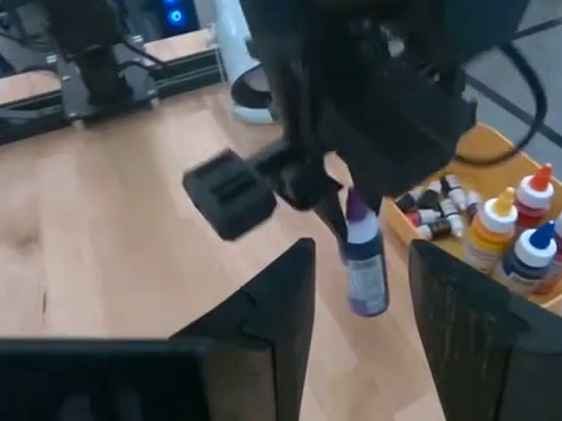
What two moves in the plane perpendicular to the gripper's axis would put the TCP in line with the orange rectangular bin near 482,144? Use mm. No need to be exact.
right 160, down 50
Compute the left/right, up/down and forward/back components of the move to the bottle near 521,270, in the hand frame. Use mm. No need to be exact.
right 146, down 117, forward 189
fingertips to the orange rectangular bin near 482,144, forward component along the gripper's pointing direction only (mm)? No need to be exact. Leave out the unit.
345
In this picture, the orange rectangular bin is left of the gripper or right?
right
